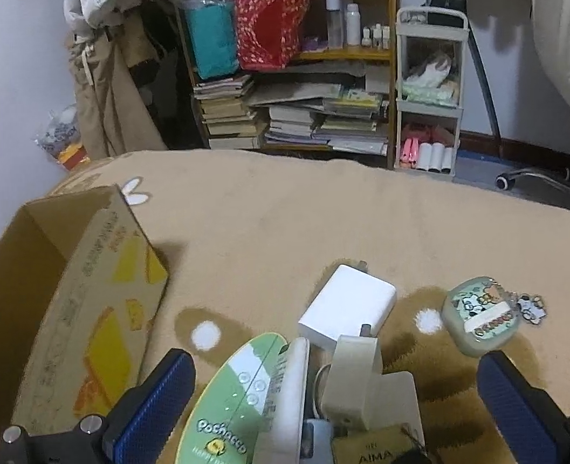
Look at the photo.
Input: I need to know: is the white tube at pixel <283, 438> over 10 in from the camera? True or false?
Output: false
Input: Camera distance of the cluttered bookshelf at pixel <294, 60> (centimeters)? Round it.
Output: about 89 cm
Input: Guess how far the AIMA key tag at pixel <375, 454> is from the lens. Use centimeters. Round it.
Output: about 16 cm
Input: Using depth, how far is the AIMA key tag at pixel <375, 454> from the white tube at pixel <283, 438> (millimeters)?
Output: about 55 mm
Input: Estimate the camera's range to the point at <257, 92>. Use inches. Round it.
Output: about 42 in
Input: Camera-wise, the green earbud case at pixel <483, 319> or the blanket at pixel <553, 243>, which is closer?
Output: the green earbud case
